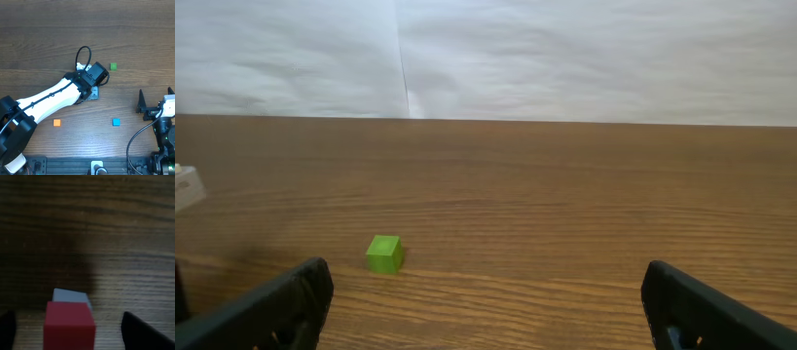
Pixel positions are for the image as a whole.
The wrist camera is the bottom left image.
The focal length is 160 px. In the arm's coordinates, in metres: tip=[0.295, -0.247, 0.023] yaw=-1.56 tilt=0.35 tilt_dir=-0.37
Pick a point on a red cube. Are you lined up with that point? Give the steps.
Red cube: pixel (69, 325)
Going straight down, the gripper lands at: (66, 321)
Offset right in the picture ≈ -0.001 m
Offset up in the picture ≈ 0.011 m, ignoring height (the point only appears below the landing spot because of the viewpoint)
Picture right, in the arm's axes = (cos(yaw), sin(yaw)) = (cos(-1.56), sin(-1.56)) = (0.011, -1.000)
Picture up, in the arm's axes = (-sin(yaw), cos(yaw)) = (1.000, 0.011)
Move = offset right × picture right + offset up × picture up = -0.001 × (0.011, -1.000) + 0.011 × (1.000, 0.011) = (0.011, 0.001) m
Goal = tip + move = (0.295, -0.247) + (0.011, 0.001) = (0.306, -0.246) m
Distance to move = √(0.011² + 0.001²) = 0.011 m
Lined up (within 0.02 m)? 0.011 < 0.02, so yes
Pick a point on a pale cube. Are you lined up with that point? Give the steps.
Pale cube: pixel (70, 295)
Going straight down, the gripper lands at: (66, 321)
Offset right in the picture ≈ 0.004 m
Offset up in the picture ≈ 0.008 m
Picture right, in the arm's axes = (cos(yaw), sin(yaw)) = (cos(-1.56), sin(-1.56)) = (0.011, -1.000)
Picture up, in the arm's axes = (-sin(yaw), cos(yaw)) = (1.000, 0.011)
Move = offset right × picture right + offset up × picture up = 0.004 × (0.011, -1.000) + 0.008 × (1.000, 0.011) = (0.008, -0.004) m
Goal = tip + move = (0.295, -0.247) + (0.008, -0.004) = (0.303, -0.251) m
Distance to move = √(0.008² + (-0.004)²) = 0.009 m
Lined up (within 0.02 m)? 0.009 < 0.02, so yes
